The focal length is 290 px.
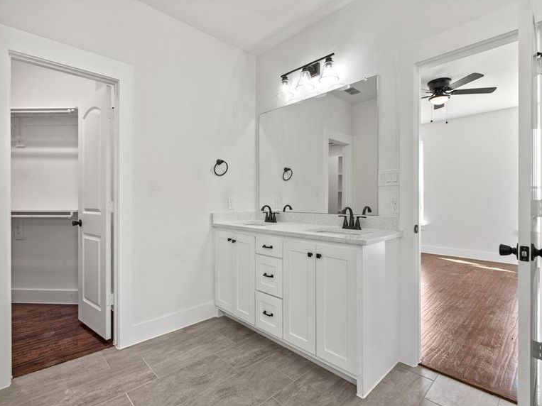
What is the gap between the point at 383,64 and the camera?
219 centimetres

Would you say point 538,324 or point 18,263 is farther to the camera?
point 18,263

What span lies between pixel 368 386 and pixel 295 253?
0.89 metres

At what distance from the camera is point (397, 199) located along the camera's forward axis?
2.09 meters

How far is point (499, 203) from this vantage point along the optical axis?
5.40 meters

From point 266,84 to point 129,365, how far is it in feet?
9.29

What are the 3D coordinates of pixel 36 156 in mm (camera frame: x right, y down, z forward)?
(-2669, -528, 3306)

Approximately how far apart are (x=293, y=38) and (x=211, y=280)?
2509 mm

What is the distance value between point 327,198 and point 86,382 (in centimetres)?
219

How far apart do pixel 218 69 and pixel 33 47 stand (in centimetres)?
150

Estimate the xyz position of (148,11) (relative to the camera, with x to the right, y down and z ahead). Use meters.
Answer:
(-1.02, -1.59, 2.43)

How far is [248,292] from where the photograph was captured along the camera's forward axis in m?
2.44

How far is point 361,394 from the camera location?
1.69 m

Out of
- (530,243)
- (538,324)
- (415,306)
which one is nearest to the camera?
(530,243)

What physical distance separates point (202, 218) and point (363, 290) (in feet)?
5.45

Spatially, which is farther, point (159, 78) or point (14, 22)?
point (159, 78)

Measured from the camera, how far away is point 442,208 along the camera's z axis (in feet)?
20.0

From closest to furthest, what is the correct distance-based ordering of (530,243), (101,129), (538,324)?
(530,243) < (538,324) < (101,129)

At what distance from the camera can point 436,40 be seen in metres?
1.91

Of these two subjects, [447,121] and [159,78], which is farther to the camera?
[447,121]

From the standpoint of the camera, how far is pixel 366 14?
7.51 ft

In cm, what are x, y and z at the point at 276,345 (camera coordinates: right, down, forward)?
(4, 112, 230)

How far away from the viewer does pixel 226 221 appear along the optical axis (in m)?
2.94
